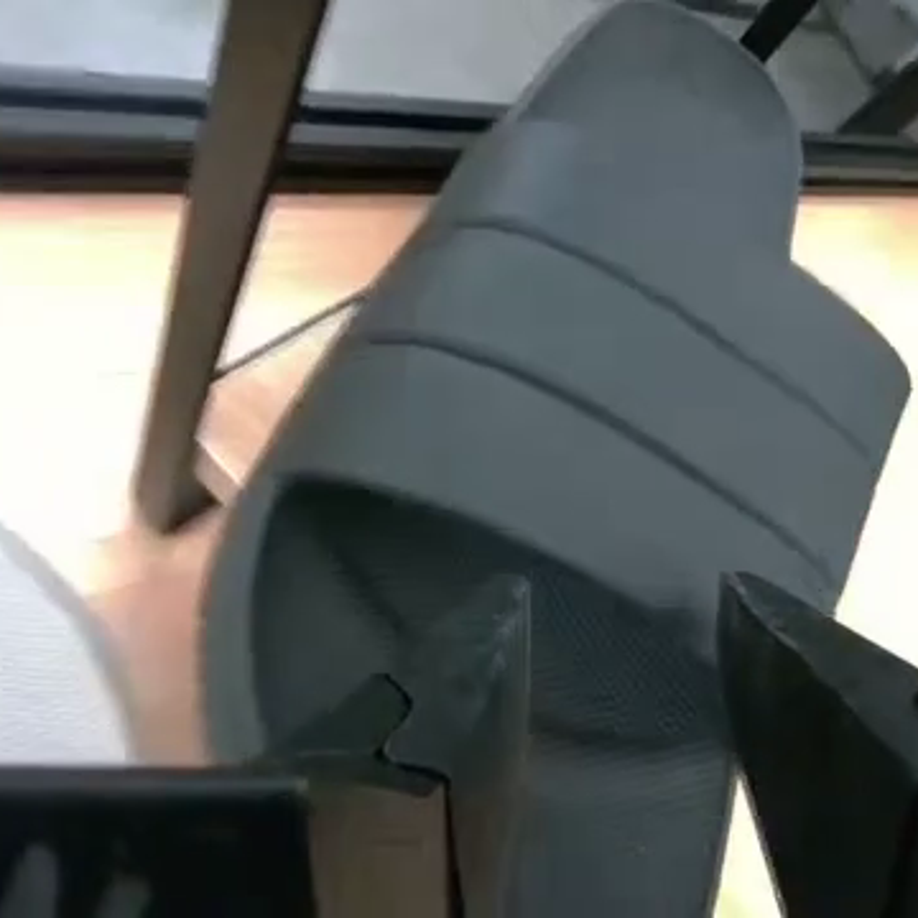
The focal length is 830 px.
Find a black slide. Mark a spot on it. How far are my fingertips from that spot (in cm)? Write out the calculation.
Where the fingertips would meet: at (616, 610), depth ≈ 11.0 cm
Black slide: at (592, 419), depth ≈ 12.2 cm
Ahead = object depth - fingertip depth = 12.2 - 11.0 = 1.2 cm
Right of the fingertips ≈ -0.2 cm
Down from the fingertips ≈ -2.6 cm
Distance = √(ahead² + right² + down²) = √(1.2² + (-0.2)² + (-2.6)²) = 2.9 cm
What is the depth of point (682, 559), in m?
0.121
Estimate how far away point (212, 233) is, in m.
0.100
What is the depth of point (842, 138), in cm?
39.2
